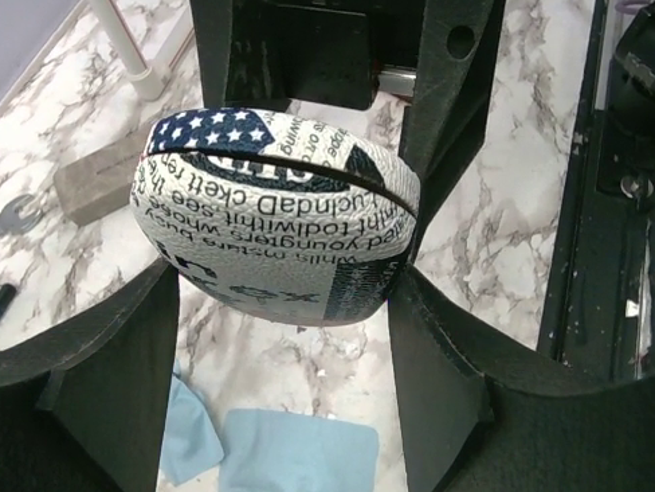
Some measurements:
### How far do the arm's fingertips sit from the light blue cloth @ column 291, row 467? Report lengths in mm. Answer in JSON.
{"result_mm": 360}

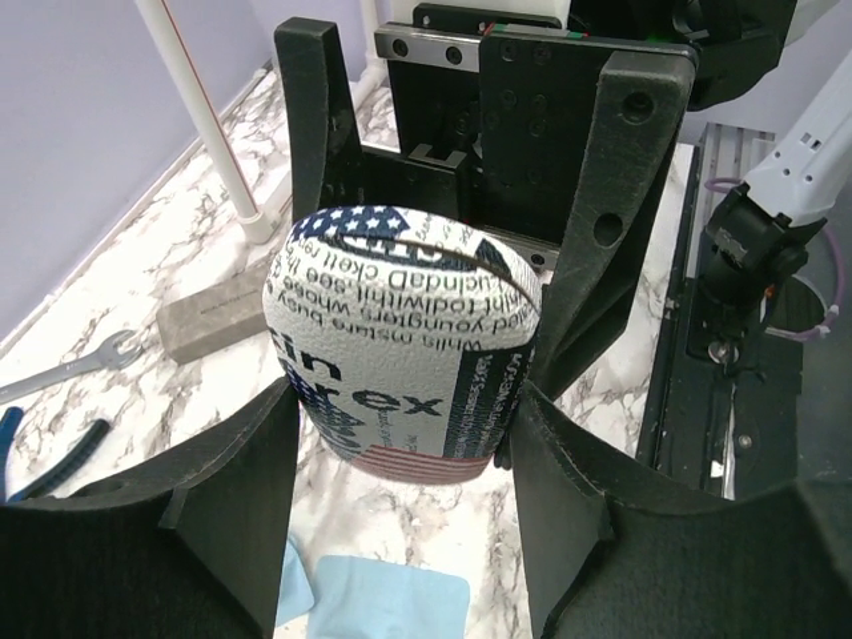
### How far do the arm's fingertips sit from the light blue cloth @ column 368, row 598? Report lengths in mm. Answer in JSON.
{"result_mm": 373}

